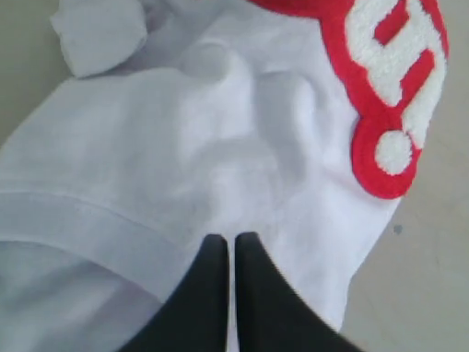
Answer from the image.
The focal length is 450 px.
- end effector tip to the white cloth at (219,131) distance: 57 mm
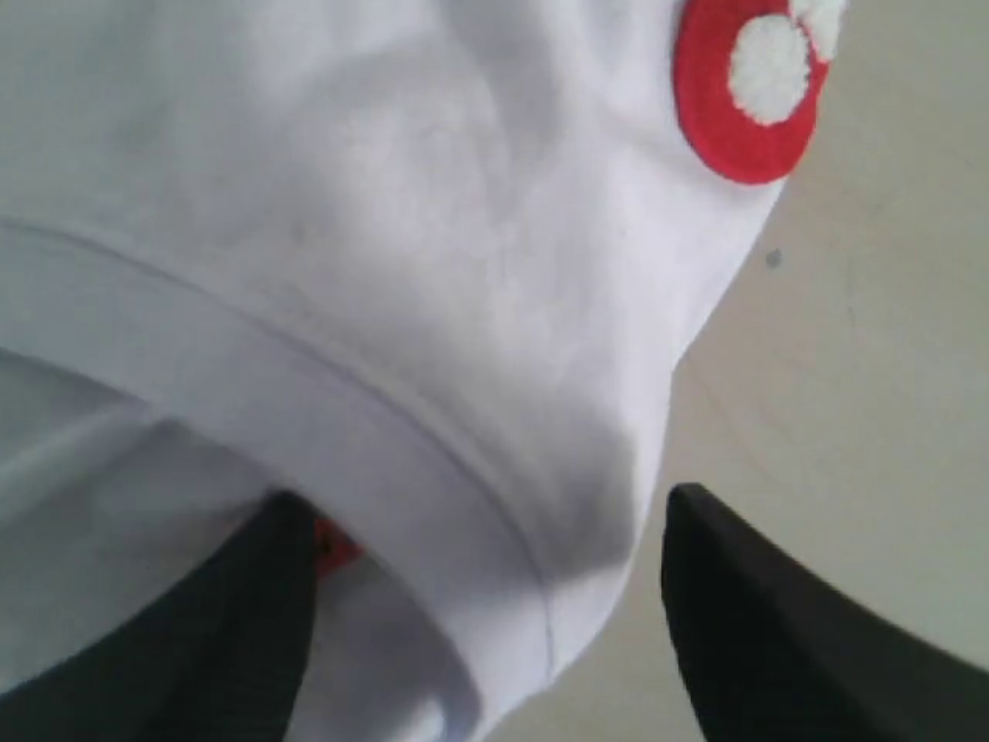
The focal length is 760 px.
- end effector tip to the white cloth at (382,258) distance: 50 mm
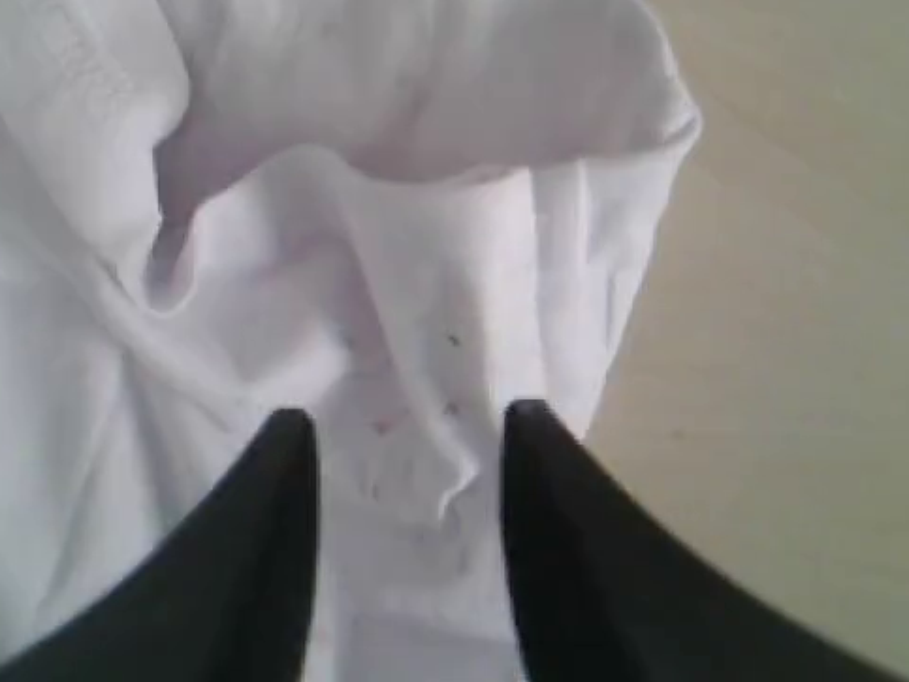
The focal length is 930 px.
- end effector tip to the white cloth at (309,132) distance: 92 mm
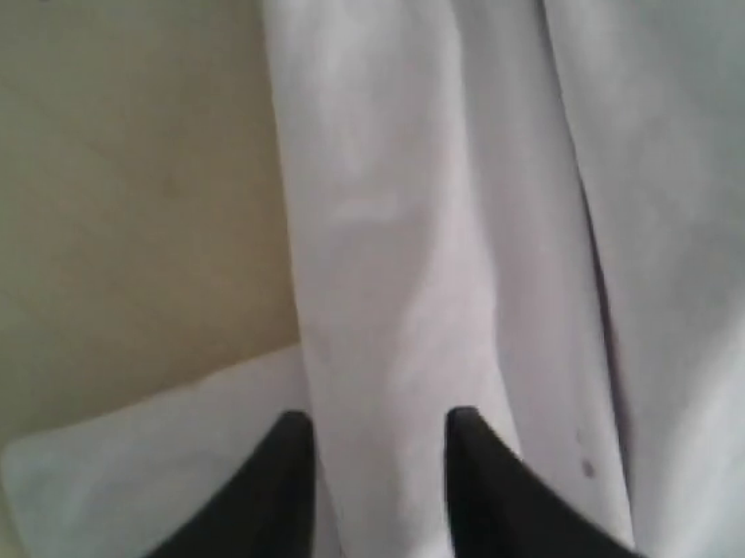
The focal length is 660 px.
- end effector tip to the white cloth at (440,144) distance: 109 mm
